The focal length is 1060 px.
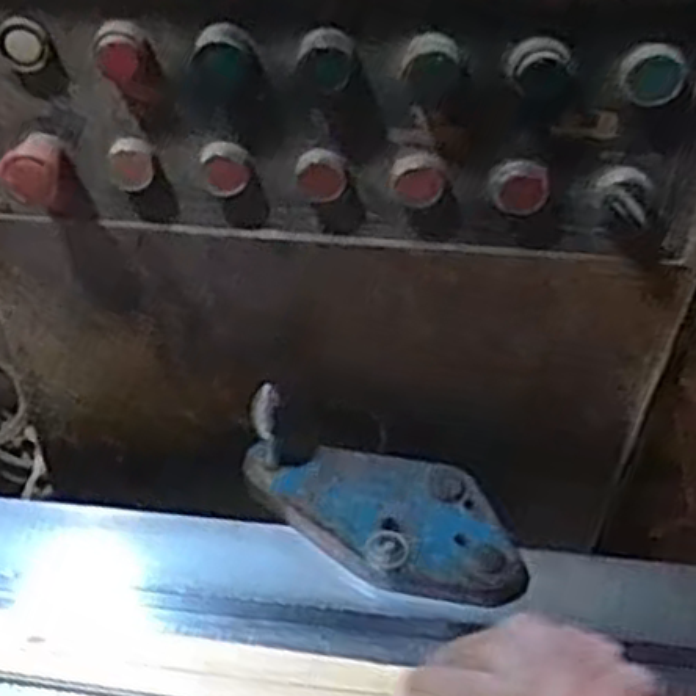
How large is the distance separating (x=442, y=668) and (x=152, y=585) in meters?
0.196

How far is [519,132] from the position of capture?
1.860 ft

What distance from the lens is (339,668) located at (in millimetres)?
662

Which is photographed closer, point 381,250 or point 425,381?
point 381,250

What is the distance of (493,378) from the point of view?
0.711m

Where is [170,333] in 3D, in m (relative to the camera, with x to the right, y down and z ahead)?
(-0.122, -0.010, 0.718)

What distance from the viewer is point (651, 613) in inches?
26.99

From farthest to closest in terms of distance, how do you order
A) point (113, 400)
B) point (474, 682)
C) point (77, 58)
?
1. point (113, 400)
2. point (474, 682)
3. point (77, 58)

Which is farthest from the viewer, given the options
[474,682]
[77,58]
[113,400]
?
[113,400]

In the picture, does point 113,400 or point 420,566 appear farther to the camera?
point 113,400

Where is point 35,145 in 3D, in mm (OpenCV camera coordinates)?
(-180, -117, 589)

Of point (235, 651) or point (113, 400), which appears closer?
point (235, 651)

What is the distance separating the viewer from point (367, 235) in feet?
2.049

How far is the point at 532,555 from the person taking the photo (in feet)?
2.317

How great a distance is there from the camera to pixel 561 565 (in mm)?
704

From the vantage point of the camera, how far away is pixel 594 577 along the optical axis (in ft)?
2.295

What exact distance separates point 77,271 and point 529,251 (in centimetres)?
28.6

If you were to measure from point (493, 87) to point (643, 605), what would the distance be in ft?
1.118

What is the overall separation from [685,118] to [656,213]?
6.0 centimetres

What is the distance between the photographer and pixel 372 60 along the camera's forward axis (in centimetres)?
54.6

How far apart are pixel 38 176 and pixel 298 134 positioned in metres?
0.150

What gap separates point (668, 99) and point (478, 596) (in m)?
0.322

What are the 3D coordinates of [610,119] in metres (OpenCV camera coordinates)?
(0.132, -0.117, 0.556)
